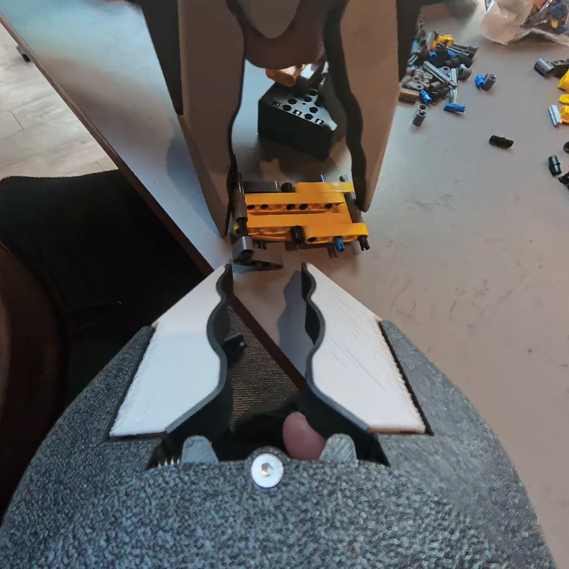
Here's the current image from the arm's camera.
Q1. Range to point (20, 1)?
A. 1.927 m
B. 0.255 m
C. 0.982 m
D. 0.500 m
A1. B

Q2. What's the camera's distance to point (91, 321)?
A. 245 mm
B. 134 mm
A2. A

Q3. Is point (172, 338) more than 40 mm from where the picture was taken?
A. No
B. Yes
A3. B

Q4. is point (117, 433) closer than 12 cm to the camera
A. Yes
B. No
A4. A

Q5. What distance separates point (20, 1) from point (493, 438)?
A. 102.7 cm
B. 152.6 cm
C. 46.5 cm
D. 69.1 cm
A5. C

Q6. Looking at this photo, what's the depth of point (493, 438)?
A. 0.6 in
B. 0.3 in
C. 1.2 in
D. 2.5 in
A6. D

